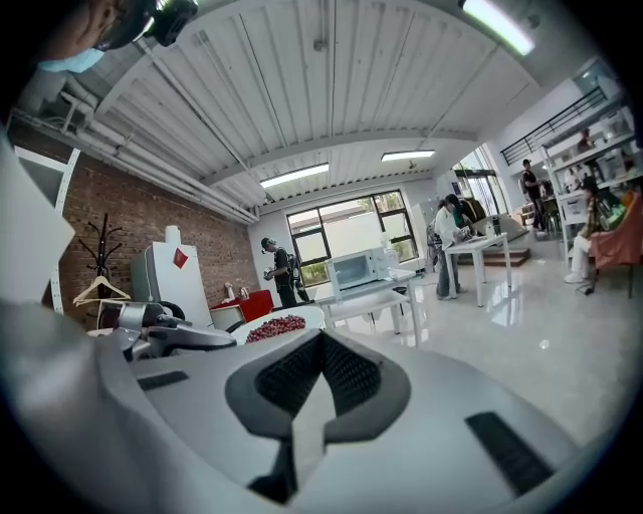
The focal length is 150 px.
Q: For the spot at <308, 131> and the spot at <337, 245>, which is farther from the camera?
A: spot at <337, 245>
Q: Give the depth of the spot at <396, 214> relative to the camera. (in meters) Digits only.
A: 3.53
Q: Of the two, the spot at <254, 267> and the spot at <209, 272>, which one is farther back?
A: spot at <254, 267>
Q: Which is further into the scene, the spot at <285, 168> or the spot at <294, 153>?
A: spot at <285, 168>
